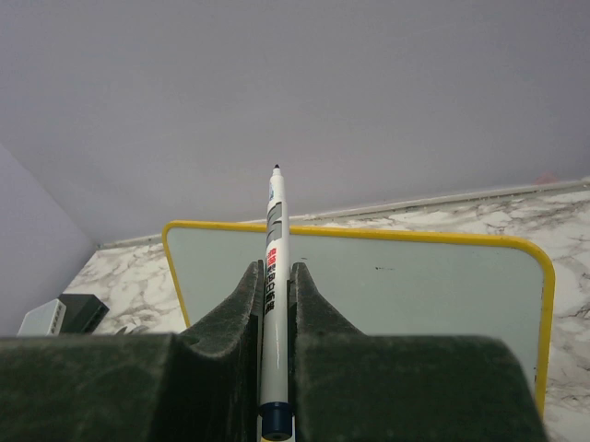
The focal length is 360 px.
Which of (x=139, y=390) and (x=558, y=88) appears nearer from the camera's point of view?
(x=139, y=390)

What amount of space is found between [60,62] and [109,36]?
0.125 m

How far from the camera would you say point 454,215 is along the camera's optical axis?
25.35 inches

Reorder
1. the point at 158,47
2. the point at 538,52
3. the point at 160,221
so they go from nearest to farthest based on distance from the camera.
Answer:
the point at 538,52 < the point at 158,47 < the point at 160,221

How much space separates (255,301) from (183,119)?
65.7 cm

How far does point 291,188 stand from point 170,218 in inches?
13.03

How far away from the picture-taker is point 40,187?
2.876 feet

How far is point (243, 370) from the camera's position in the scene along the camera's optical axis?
0.248 feet

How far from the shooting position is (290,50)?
0.568 m

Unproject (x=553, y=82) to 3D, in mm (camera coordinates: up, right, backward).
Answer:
(210, 379, -529)

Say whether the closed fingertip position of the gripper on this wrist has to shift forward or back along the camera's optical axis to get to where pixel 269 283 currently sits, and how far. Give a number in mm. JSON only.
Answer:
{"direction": "back", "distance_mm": 21}

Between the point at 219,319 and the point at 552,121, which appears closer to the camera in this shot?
the point at 219,319

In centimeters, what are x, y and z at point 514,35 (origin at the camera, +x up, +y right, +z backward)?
(26.3, 30.3, -49.9)

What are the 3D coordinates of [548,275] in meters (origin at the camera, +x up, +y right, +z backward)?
(-0.032, 0.154, -0.220)

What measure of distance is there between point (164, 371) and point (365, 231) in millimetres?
240

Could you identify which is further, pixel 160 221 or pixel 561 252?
pixel 160 221

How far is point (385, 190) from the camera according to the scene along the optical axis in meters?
0.713

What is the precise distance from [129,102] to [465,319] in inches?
26.85

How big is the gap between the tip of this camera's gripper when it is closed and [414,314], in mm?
161

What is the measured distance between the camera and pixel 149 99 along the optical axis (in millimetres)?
672

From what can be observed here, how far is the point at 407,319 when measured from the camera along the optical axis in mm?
275

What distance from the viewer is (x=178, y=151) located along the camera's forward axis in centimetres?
73.9

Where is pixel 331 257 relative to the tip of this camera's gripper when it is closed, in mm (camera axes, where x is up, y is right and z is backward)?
(-7, 32, -139)

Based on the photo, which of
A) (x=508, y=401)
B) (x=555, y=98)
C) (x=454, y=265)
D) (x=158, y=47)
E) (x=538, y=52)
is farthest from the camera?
(x=158, y=47)

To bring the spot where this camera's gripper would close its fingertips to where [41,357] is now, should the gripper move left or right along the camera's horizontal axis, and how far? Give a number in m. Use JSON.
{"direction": "left", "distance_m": 0.019}

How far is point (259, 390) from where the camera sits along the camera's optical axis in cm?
9.5

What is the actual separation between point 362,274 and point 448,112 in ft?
1.408
